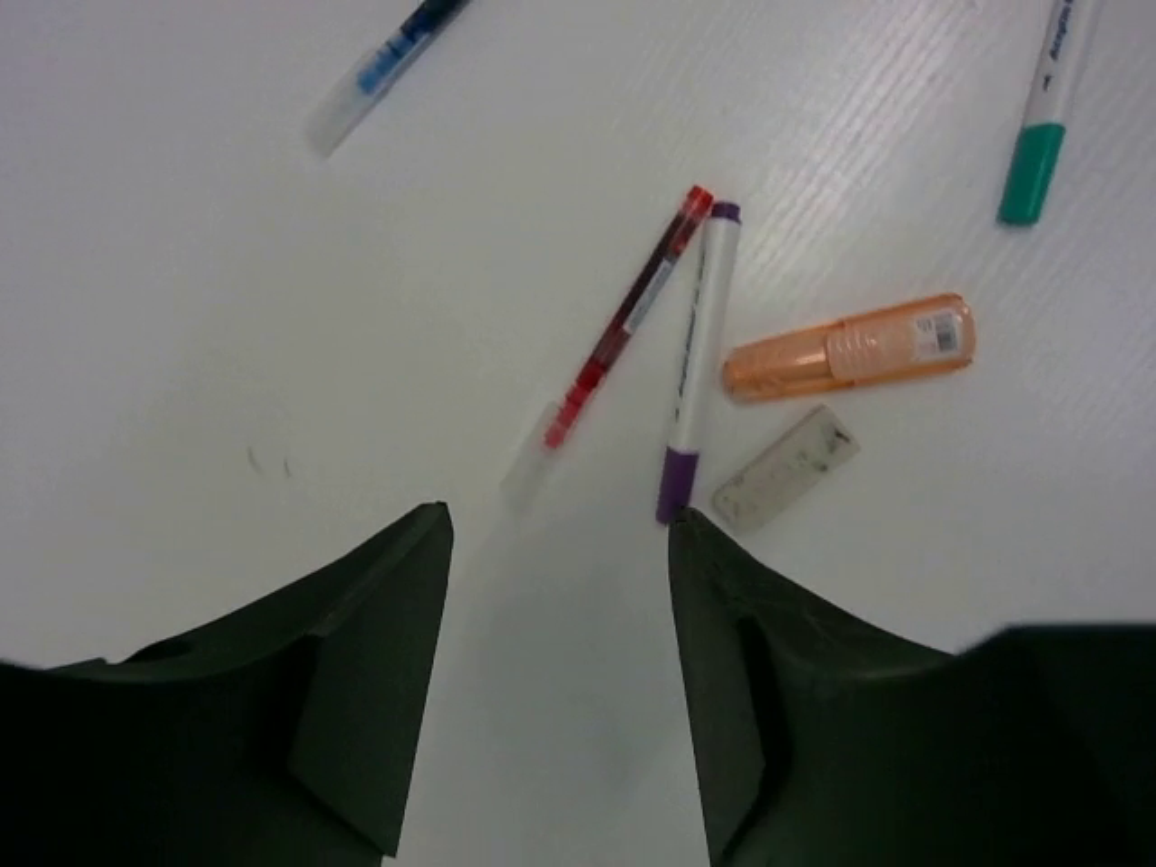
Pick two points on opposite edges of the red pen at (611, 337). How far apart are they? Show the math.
True size ~ 14.1 cm
Opposite edges: (510, 497), (705, 191)
Size in the image = sqrt((705 - 510)**2 + (497 - 191)**2) = 363 px
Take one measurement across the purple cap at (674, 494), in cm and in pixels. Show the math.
True size ~ 2.7 cm
Opposite edges: (669, 522), (682, 454)
Size in the image = sqrt((682 - 669)**2 + (522 - 454)**2) = 69 px
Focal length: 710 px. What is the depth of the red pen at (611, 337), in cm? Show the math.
Distance from the camera = focal length * true size / size in the image = 710 * 14.1 / 363 = 27.6 cm
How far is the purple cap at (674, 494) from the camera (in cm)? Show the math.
Distance from the camera = focal length * true size / size in the image = 710 * 2.7 / 69 = 27.8 cm
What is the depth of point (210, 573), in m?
0.33
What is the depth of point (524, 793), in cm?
31.4
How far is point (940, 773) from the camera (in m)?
0.04
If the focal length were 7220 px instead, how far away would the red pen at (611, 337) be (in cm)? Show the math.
Distance from the camera = focal length * true size / size in the image = 7220 * 14.1 / 363 = 280.4 cm
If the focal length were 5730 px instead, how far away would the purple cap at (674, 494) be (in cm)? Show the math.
Distance from the camera = focal length * true size / size in the image = 5730 * 2.7 / 69 = 224.2 cm
